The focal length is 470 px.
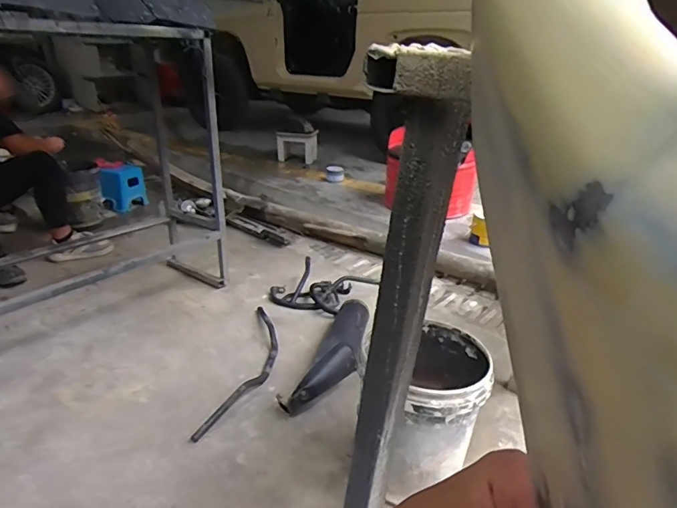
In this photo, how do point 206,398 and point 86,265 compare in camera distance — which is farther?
point 86,265

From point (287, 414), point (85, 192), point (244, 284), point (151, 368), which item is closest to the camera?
point (287, 414)

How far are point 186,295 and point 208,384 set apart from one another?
0.610 meters

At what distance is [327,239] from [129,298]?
1020 mm

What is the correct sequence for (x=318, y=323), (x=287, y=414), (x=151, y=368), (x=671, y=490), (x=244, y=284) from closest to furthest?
(x=671, y=490)
(x=287, y=414)
(x=151, y=368)
(x=318, y=323)
(x=244, y=284)

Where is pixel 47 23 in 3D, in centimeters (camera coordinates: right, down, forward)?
(-82.5, -65.2, 131.9)

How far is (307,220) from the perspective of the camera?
264.4cm

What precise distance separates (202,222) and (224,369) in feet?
2.315

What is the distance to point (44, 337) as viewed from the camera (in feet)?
5.533

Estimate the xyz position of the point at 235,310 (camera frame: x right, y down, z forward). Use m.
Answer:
(-0.420, 0.231, 1.904)

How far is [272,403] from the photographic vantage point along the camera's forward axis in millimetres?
1368

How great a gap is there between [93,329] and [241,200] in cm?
125.3

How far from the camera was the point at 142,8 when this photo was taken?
63.17 inches

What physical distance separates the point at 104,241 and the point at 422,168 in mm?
2196

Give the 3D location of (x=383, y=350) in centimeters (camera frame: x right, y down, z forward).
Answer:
(5.0, 10.5, 50.8)

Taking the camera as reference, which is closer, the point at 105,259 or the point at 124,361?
the point at 124,361

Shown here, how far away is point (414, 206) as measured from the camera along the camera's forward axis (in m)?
0.442

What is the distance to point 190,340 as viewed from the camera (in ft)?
5.322

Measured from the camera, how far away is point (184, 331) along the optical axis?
1.756m

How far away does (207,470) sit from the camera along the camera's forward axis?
1202 millimetres

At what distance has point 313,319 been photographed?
1826 mm

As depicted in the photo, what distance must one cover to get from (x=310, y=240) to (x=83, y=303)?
114.0cm

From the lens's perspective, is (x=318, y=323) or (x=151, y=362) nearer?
(x=151, y=362)
